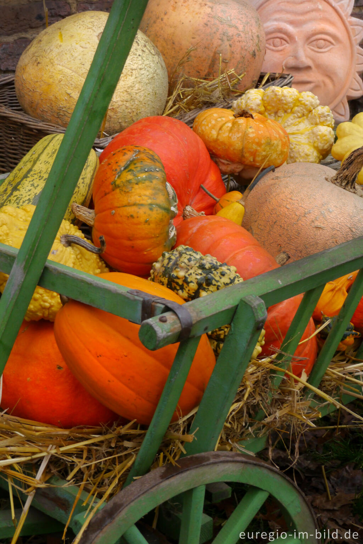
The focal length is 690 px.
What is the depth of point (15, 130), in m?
1.39
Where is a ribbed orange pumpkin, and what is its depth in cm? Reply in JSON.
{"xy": [126, 356], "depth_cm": 86.0}
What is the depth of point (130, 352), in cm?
86.1
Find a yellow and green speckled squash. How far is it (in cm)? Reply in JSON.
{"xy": [198, 283], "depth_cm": 99.3}
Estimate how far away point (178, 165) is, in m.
1.26
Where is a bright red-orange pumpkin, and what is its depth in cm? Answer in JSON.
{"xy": [249, 267], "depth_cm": 108.5}
